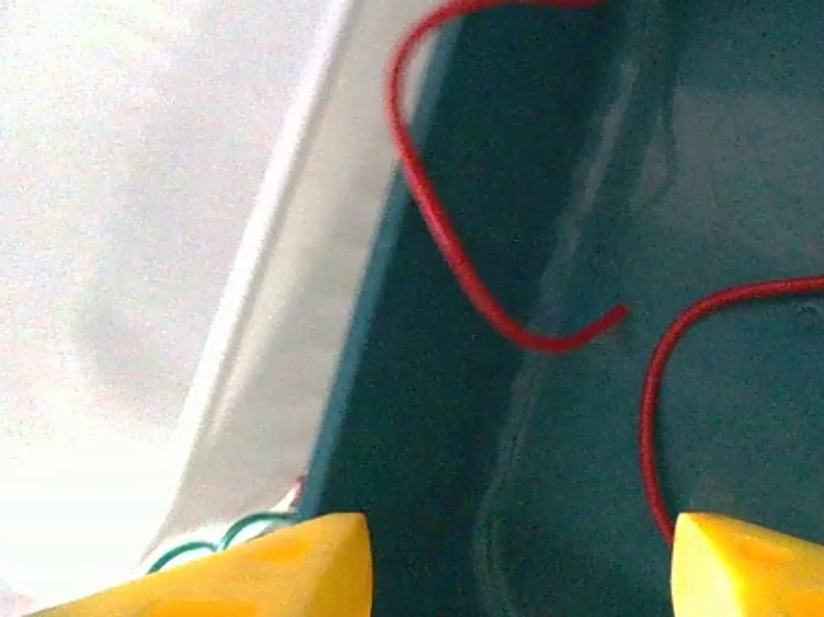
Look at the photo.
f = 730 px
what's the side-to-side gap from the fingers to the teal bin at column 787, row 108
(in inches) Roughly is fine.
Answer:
right 3
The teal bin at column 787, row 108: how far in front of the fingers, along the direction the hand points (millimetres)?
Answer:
118
